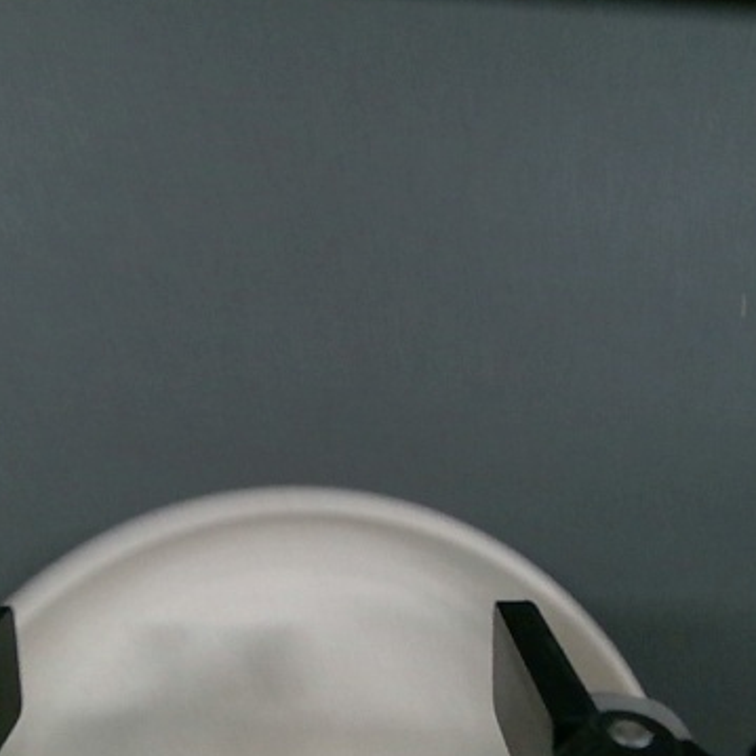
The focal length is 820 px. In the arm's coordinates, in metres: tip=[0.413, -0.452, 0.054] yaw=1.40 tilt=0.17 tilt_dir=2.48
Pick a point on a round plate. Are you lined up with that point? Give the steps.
Round plate: pixel (272, 639)
Spot straight below the gripper: (255, 594)
Error right in the image ≈ 0.004 m
Error up in the image ≈ -0.011 m
Image right, in the arm's axes = (cos(yaw), sin(yaw)) = (cos(1.40), sin(1.40)) = (0.170, 0.985)
Image up, in the arm's axes = (-sin(yaw), cos(yaw)) = (-0.985, 0.170)
Move = error right × image right + error up × image up = 0.004 × (0.170, 0.985) + (-0.011) × (-0.985, 0.170) = (0.012, 0.002) m
Target = tip + move = (0.413, -0.452) + (0.012, 0.002) = (0.425, -0.450) m
Distance to move = √(0.012² + 0.002²) = 0.012 m
Lined up (within 0.02 m)? 0.012 < 0.02, so yes
